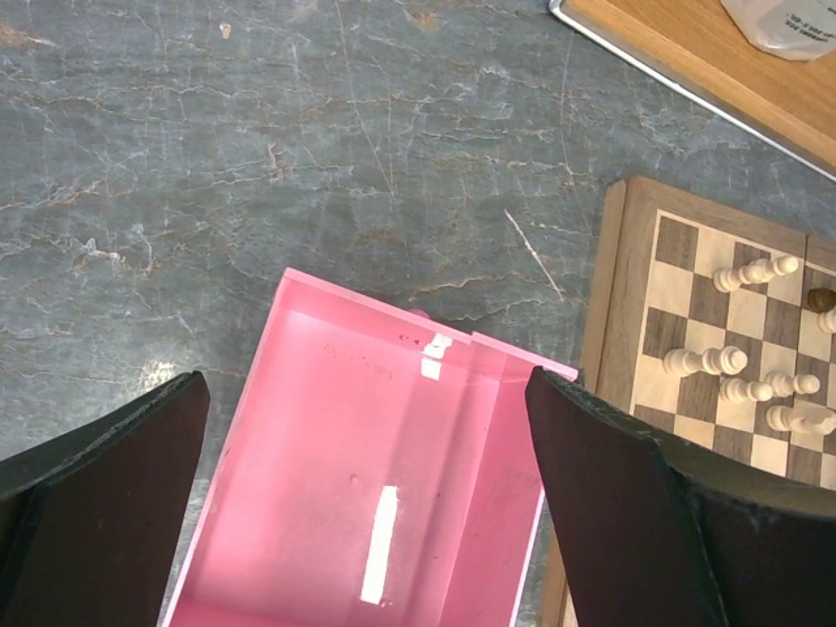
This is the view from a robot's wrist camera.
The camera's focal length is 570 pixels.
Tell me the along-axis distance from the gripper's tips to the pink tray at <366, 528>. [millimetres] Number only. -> 25
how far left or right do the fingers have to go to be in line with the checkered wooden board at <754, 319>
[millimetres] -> 252 right
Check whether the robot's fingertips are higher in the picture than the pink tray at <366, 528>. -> yes
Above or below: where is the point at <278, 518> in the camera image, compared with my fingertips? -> below
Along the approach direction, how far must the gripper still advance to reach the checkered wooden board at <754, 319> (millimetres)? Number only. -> 150
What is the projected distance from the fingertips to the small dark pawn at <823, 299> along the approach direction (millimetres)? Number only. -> 167
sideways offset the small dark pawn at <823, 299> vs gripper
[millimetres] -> 307 right
